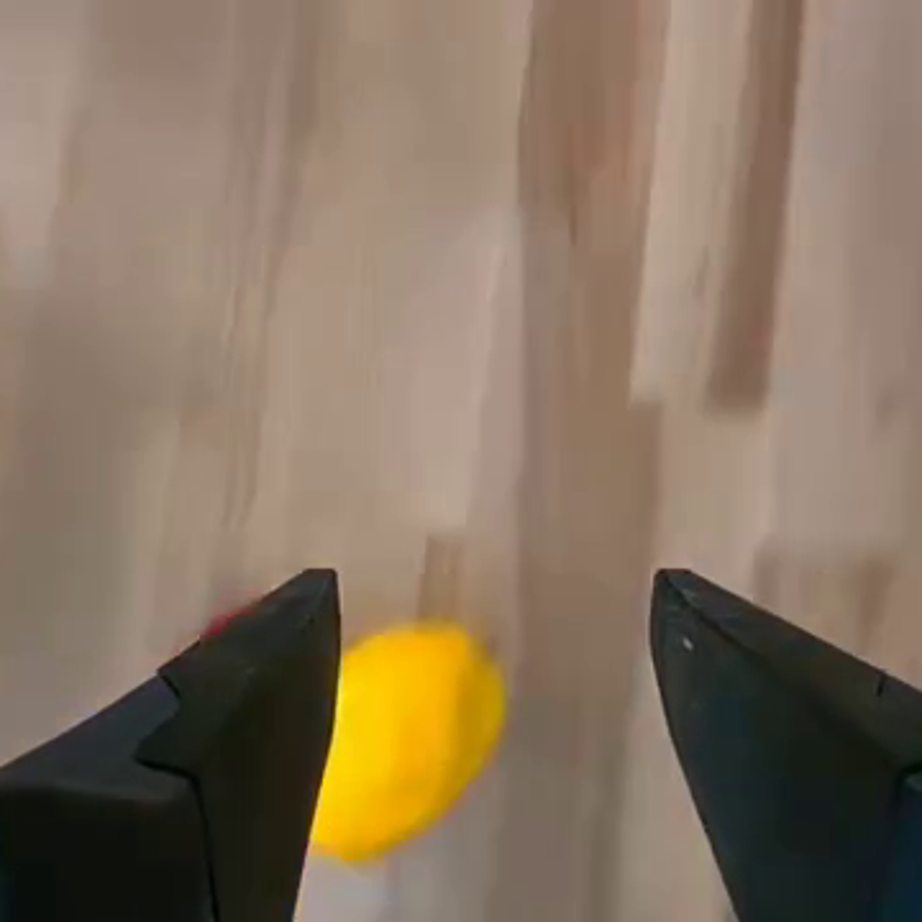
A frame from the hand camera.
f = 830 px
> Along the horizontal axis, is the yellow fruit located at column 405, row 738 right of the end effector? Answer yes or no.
No
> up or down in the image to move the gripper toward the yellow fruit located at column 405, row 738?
down
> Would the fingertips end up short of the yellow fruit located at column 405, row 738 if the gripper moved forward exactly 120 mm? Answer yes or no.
No
